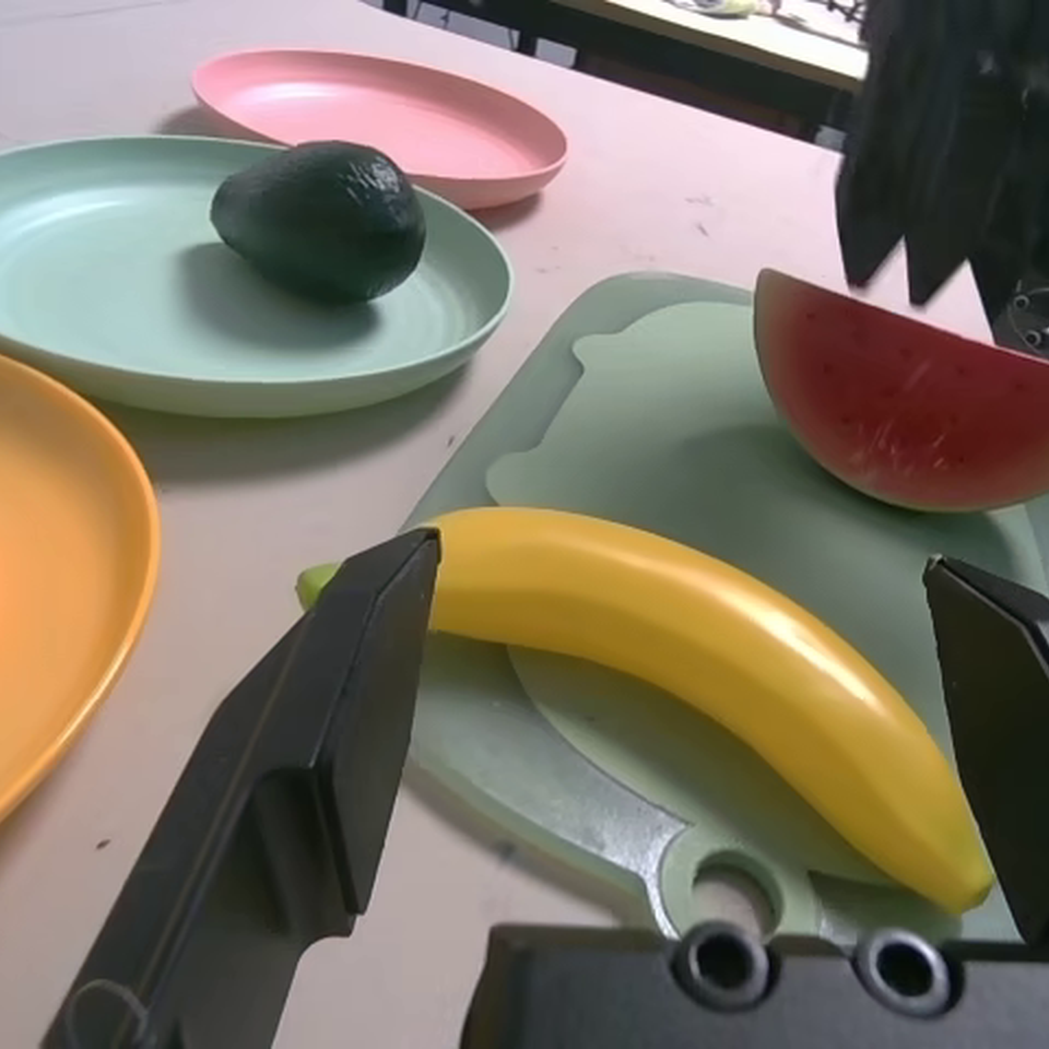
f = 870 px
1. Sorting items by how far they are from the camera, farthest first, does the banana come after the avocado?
Yes.
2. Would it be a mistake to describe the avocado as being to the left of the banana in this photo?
No.
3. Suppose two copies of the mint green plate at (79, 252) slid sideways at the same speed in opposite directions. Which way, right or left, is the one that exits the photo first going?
Left.
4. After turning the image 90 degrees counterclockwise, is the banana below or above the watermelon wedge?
Below.
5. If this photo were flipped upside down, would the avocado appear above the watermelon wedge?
No.
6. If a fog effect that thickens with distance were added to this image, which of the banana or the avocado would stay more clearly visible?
The banana.
